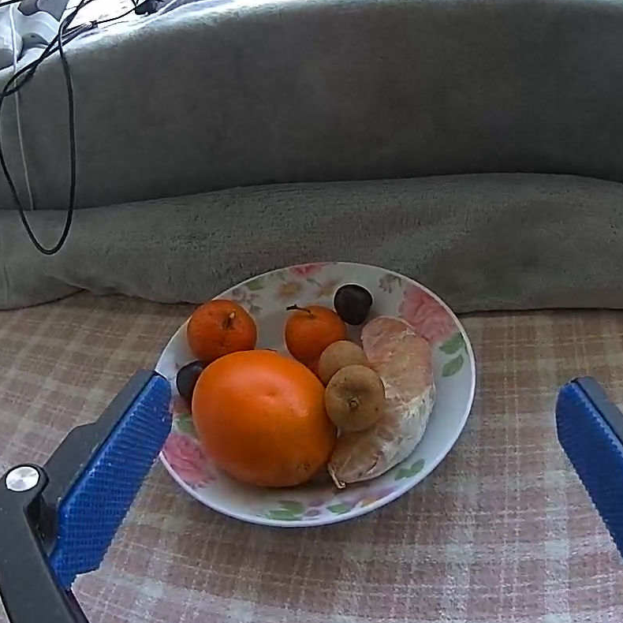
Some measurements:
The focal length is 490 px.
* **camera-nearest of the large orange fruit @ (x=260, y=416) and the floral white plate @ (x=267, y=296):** the large orange fruit
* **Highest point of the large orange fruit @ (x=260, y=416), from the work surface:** 3 inches
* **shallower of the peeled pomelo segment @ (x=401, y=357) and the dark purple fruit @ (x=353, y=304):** the peeled pomelo segment
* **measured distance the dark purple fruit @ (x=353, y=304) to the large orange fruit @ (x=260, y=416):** 4 inches
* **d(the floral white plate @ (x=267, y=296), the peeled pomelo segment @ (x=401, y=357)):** 5 inches
